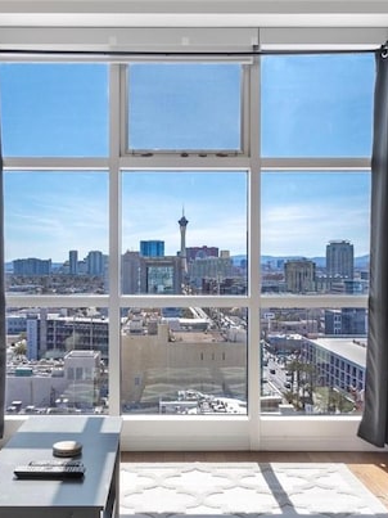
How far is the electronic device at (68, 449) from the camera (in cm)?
195.5
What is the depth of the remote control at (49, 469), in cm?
177.2
